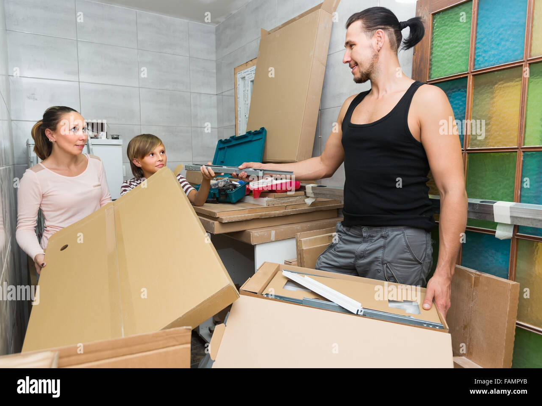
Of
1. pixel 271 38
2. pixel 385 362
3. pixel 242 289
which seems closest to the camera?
pixel 385 362

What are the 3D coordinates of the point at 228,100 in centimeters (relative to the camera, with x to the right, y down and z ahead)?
(-45, -109, 359)

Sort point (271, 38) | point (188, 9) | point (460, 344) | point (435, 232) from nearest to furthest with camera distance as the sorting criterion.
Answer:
point (460, 344) < point (435, 232) < point (271, 38) < point (188, 9)

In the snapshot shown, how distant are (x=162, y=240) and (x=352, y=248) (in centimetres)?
70

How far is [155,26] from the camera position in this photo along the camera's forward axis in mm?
3424

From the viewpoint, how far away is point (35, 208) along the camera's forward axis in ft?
4.55

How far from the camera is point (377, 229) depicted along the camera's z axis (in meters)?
1.20

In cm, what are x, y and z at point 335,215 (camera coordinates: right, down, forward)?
(40, 8, 211)

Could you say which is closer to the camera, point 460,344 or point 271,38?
point 460,344

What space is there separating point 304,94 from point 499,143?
3.83ft

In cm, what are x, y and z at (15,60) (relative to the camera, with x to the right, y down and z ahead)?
(-212, -118, 282)

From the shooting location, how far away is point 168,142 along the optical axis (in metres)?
3.57

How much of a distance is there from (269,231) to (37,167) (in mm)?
1082

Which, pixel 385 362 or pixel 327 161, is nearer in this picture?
pixel 385 362

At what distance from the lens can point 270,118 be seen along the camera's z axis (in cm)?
243

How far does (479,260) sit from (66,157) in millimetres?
1841

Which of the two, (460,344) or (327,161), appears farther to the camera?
(327,161)

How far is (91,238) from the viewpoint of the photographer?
102 cm

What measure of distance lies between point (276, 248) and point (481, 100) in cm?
115

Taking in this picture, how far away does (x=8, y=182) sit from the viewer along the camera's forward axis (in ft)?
5.68

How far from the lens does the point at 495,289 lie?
1114 millimetres

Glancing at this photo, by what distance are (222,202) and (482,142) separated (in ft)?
4.32

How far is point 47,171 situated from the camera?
1458mm
